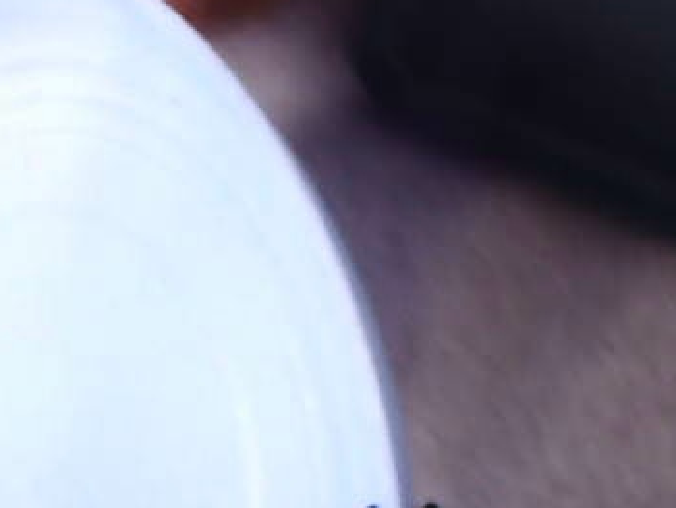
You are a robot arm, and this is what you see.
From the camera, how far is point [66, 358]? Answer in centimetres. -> 19 cm.
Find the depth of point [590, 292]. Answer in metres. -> 0.22 m.
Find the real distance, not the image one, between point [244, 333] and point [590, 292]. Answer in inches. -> 4 in.
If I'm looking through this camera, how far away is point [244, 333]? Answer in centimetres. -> 16 cm.
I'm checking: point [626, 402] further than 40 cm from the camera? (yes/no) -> No.
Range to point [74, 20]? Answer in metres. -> 0.18 m.
